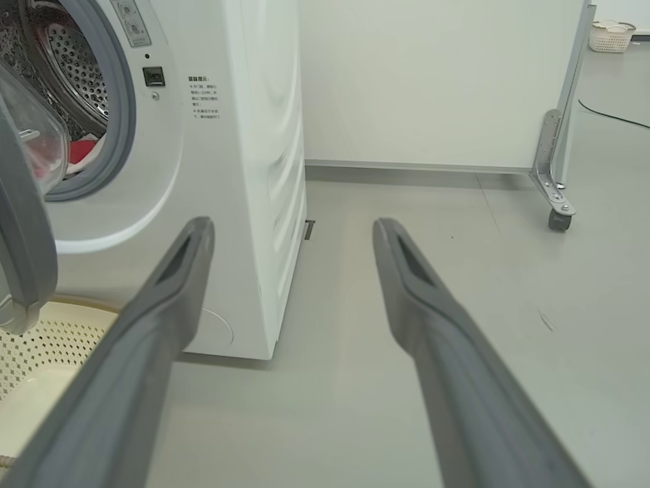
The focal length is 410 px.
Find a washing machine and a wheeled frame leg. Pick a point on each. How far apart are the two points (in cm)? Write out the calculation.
Washing machine: at (46, 33), depth ≈ 68.8 cm
Wheeled frame leg: at (560, 219), depth ≈ 89.4 cm
Gap in the image plane ≈ 105.2 cm
Depth gap = 89.4 - 68.8 = 20.6 cm
Total distance = √(gap in the image plane² + depth gap²) = √(105.2² + 20.6²) = 107.2 cm
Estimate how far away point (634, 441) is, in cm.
52.4
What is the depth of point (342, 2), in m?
0.863
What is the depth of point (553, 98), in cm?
90.2
